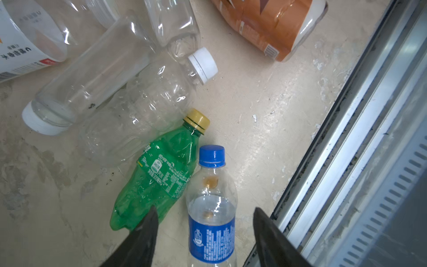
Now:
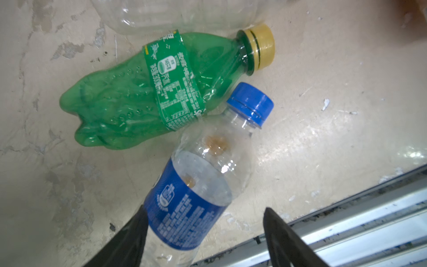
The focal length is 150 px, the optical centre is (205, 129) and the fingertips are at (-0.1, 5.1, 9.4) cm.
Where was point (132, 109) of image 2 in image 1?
[152, 203]
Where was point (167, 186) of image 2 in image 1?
[195, 231]
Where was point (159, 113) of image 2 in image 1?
[168, 195]
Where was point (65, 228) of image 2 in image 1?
out of view
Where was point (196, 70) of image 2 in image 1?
[173, 157]
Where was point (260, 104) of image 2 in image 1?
[216, 155]
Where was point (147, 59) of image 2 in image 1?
[143, 169]
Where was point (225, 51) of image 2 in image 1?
[182, 134]
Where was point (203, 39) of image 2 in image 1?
[167, 136]
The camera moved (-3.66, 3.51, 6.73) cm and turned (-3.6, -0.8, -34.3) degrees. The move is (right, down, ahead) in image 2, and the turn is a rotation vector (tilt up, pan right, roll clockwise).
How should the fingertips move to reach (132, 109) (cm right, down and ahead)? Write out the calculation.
Same point in image 1: (152, 203)
Lens distortion: small, but non-square pixels can throw off triangulation
Depth ≈ 11.1 cm
Right of the camera ≈ -5.4 cm
Down from the camera ≈ -1.3 cm
Offset = (right, down, depth) − fingertips = (-5.4, -1.3, 11.1) − (-0.1, 5.1, 9.4) = (-5.3, -6.4, 1.7) cm
If I closed now, would that point be between the fingertips? no
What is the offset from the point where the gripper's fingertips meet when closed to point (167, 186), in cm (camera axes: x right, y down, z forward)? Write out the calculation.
Same point in image 1: (195, 231)
Lens distortion: small, but non-square pixels can throw off triangulation
Depth ≈ 9.9 cm
Right of the camera ≈ -2.5 cm
Down from the camera ≈ 3.6 cm
Offset = (right, down, depth) − fingertips = (-2.5, 3.6, 9.9) − (-0.1, 5.1, 9.4) = (-2.4, -1.5, 0.5) cm
If I closed now, would that point be between the fingertips? maybe
